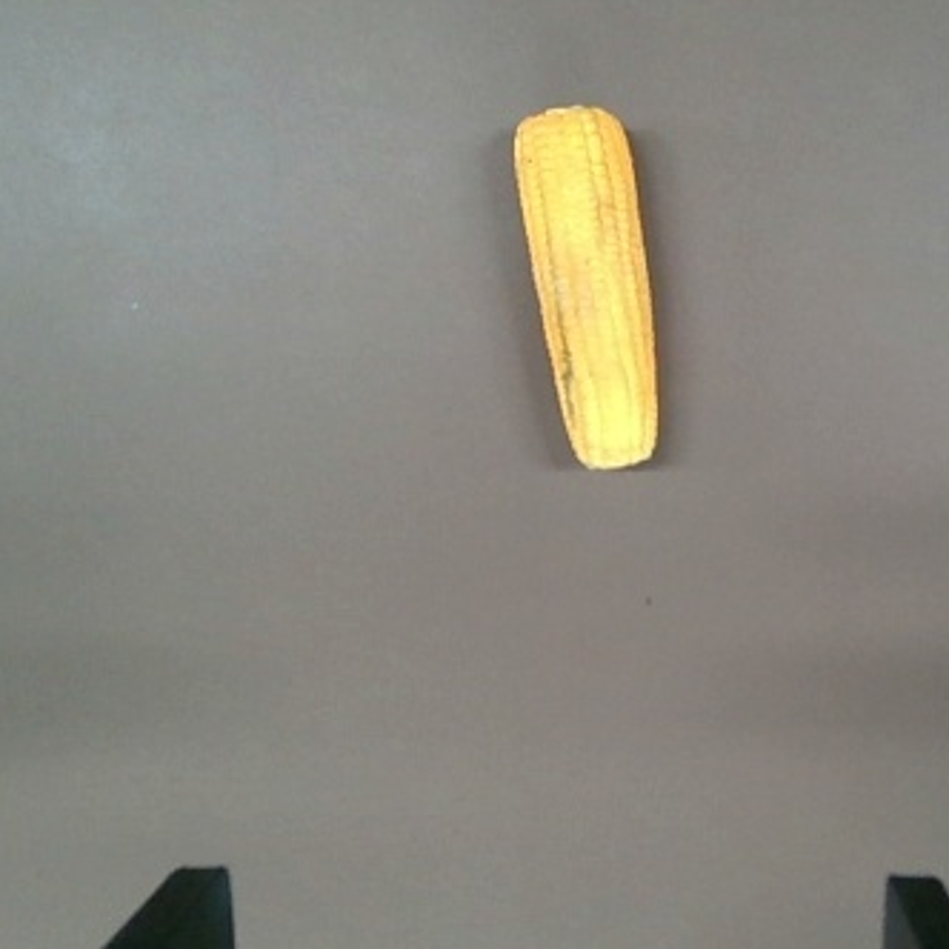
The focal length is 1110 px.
Going by the picture from the wrist, should the gripper shift up or shift down to point at the corn at <573, 164>?

up

Along the direction of approach, how far does the corn at <573, 164> lie ahead of the tips?

roughly 31.3 centimeters

